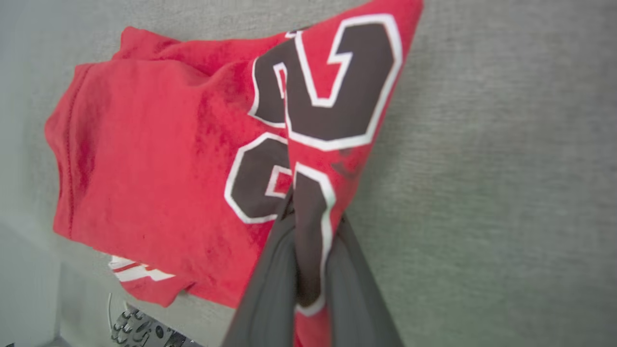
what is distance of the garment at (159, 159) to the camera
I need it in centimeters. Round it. 13 cm
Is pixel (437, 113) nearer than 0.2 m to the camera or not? Yes
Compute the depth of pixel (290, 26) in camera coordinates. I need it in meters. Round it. 0.14 m
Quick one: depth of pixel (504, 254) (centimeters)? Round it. 10 cm
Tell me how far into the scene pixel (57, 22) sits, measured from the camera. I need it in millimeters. 277 mm
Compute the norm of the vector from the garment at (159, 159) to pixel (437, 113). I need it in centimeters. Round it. 14 cm
